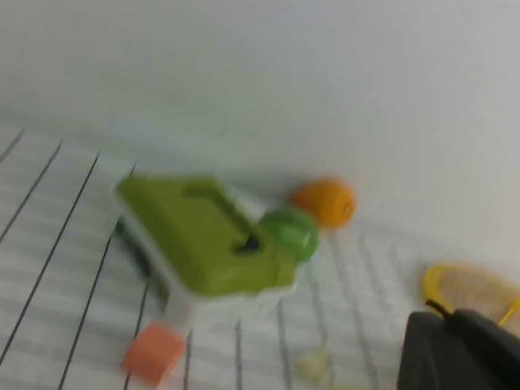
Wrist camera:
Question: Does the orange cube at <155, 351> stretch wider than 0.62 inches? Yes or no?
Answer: Yes.

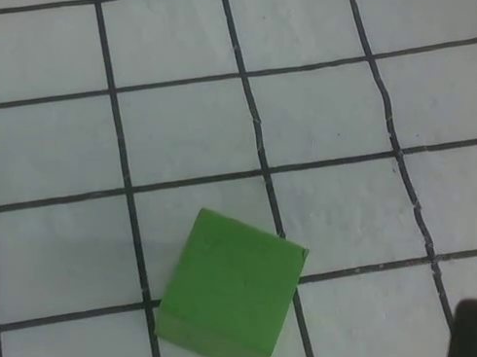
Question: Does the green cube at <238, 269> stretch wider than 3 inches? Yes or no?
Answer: No.

